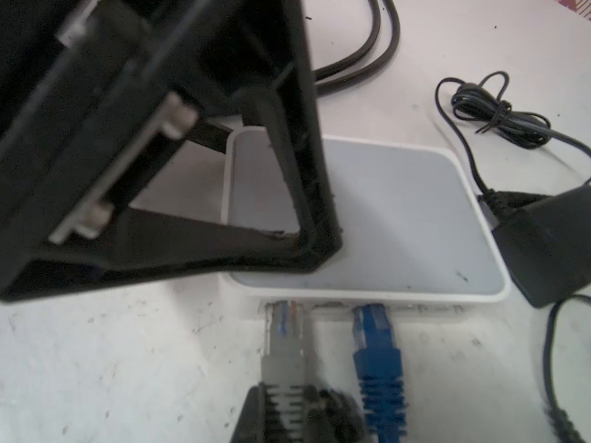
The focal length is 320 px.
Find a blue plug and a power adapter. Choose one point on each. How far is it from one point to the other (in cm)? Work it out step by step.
Blue plug: at (374, 333), depth ≈ 10.1 cm
Power adapter: at (569, 243), depth ≈ 12.6 cm
Difference across the image ≈ 8.7 cm
Depth difference = 12.6 − 10.1 = 2.5 cm
Straight-line distance = √(difference across the image² + depth difference²) = √(8.7² + 2.5²) = 9.1 cm
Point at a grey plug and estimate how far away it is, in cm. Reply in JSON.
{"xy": [285, 333], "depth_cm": 9.6}
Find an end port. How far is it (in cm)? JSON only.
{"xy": [282, 304], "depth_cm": 10.1}
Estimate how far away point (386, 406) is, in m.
0.09
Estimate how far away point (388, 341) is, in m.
0.10
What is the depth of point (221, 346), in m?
0.11
